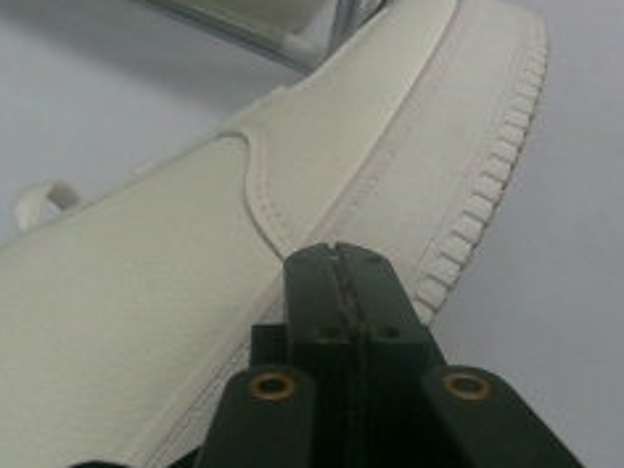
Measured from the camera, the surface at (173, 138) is 25 centimeters away.
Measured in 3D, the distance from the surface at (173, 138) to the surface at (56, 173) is 5 centimeters.
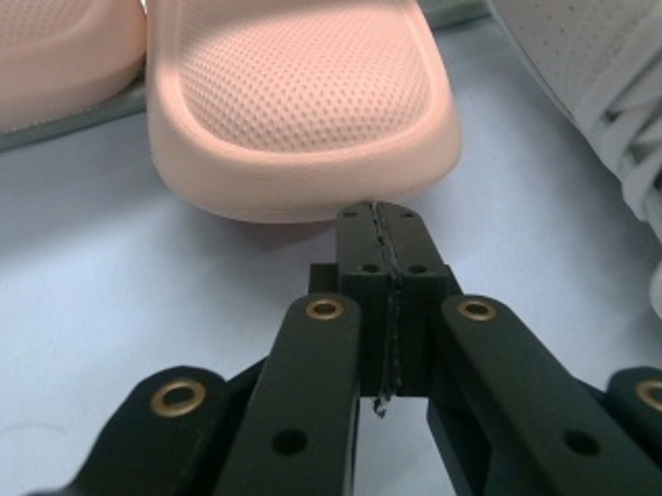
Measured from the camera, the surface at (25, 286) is 13 centimeters away.
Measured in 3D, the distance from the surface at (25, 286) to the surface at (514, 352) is 13 centimeters.
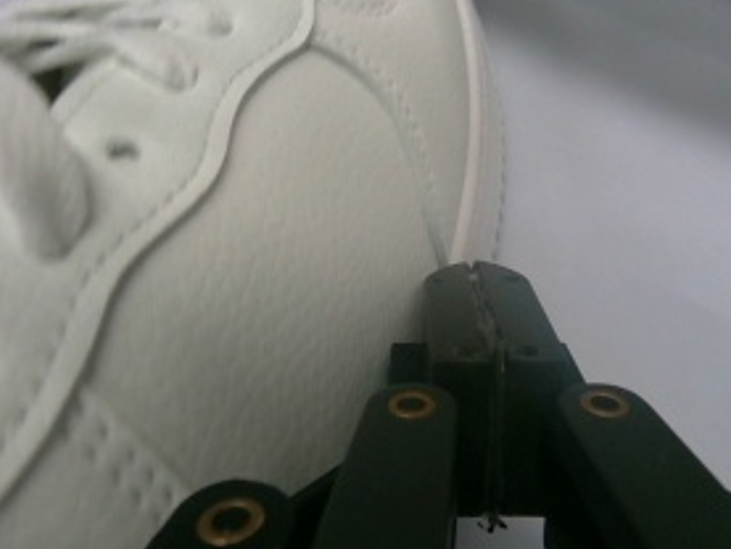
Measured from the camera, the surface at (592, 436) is 6 centimeters away.
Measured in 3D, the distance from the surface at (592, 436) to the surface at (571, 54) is 13 centimeters.
